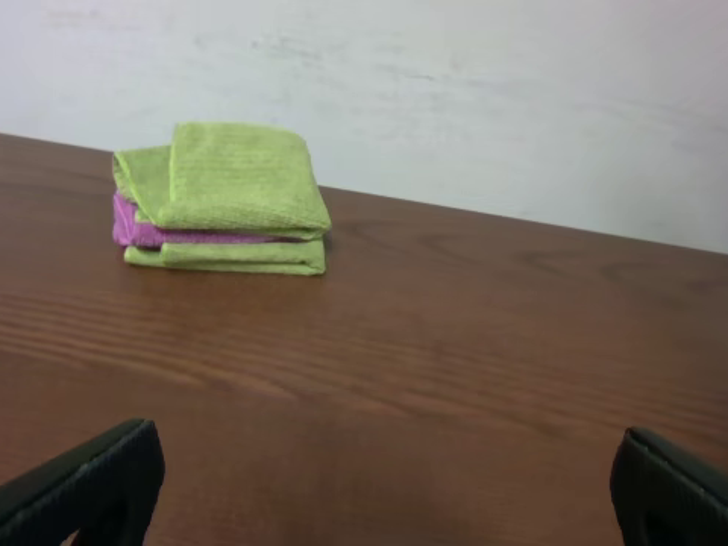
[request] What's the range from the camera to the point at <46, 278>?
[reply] 0.396 metres, roughly.
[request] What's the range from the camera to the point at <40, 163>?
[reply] 0.572 metres, roughly.
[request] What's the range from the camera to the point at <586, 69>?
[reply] 0.565 metres, roughly.
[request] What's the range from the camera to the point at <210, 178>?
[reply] 0.436 metres, roughly.
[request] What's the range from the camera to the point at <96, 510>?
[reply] 0.077 metres, roughly.
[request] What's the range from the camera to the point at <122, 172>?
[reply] 0.437 metres, roughly.
